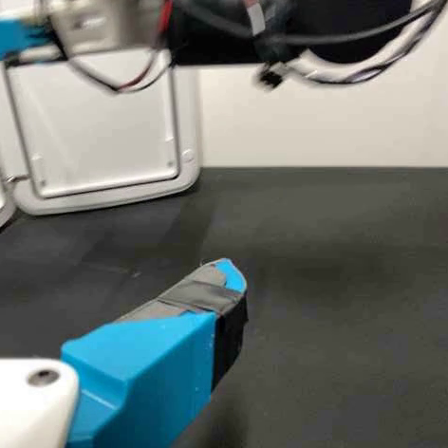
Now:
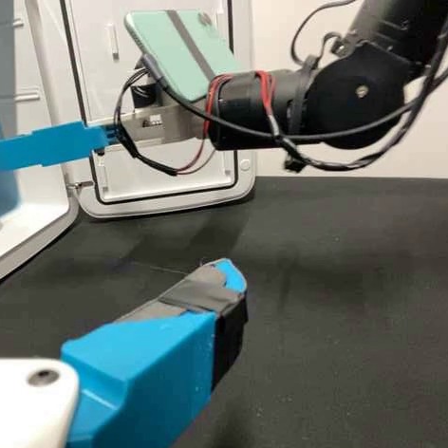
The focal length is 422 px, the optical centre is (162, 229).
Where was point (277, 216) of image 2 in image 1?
[219, 208]
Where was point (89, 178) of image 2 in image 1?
[24, 172]
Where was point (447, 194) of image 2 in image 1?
[382, 181]
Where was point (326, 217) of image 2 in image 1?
[266, 208]
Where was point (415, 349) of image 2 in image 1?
[339, 340]
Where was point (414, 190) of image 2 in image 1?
[352, 178]
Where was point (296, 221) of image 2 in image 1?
[237, 212]
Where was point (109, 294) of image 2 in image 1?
[40, 296]
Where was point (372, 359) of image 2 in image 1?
[297, 352]
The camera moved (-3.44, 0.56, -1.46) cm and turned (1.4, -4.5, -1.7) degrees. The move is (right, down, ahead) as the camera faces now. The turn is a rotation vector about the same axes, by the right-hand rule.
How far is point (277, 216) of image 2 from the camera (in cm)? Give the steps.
In image 1: (219, 208)
Lens distortion: small
Without the rotation = (219, 208) rotated by (-1.4, 4.5, 1.7) degrees = (254, 220)
Parallax in x = 254 - 277 = -23 px
Pixels from centre = 254 - 162 = 92 px
Depth = (focal length * move right - pixels from centre * move ahead) / parallax = (422 * (-3.44) - 92 * (-1.46)) / (-23) = (-1451.68 - (-134.32)) / (-23) = -1317.36 / (-23) = 57.3 cm
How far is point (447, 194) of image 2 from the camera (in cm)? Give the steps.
In image 1: (382, 181)
Lens distortion: too large to triangulate
Depth by eye ≈ 59.4 cm
